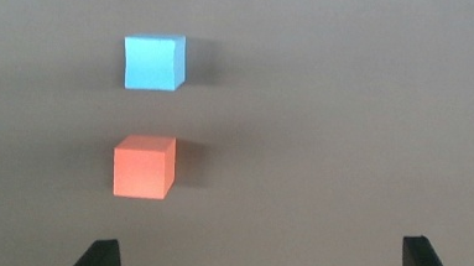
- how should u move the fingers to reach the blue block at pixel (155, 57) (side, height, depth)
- Reaching the blue block at pixel (155, 57) means the fingers travel 145 millimeters left, 32 millimeters up and 397 millimeters forward.
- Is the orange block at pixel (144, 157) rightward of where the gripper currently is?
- no
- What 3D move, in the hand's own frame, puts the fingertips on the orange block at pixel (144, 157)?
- The fingertips will meet the orange block at pixel (144, 157) after a gripper-frame move of 165 millimeters left, 90 millimeters down and 404 millimeters forward.
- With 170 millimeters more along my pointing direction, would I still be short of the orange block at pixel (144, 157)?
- yes
